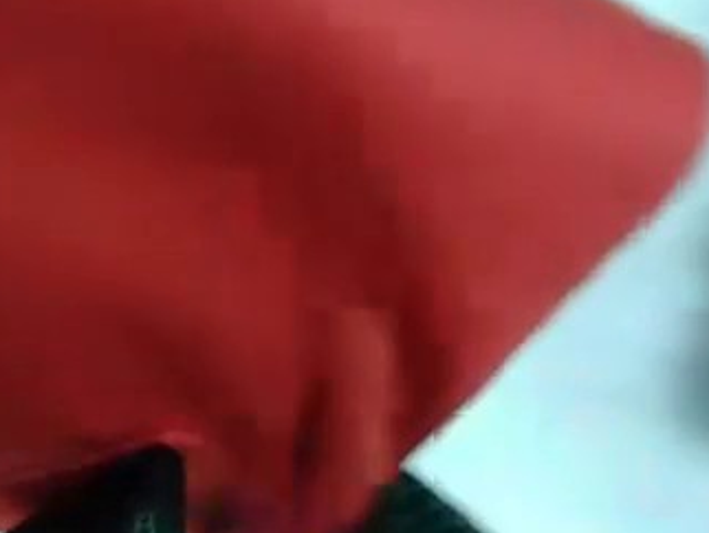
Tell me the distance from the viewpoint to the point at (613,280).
around 3.7 inches

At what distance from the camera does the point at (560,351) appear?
around 3.9 inches

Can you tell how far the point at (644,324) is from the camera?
around 3.8 inches

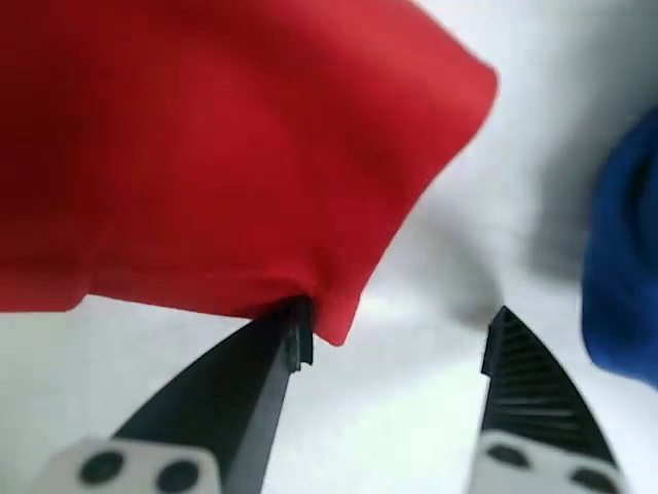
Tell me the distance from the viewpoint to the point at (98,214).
around 4.3 inches

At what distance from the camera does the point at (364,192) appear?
around 4.2 inches

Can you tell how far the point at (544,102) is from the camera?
around 3.8 inches

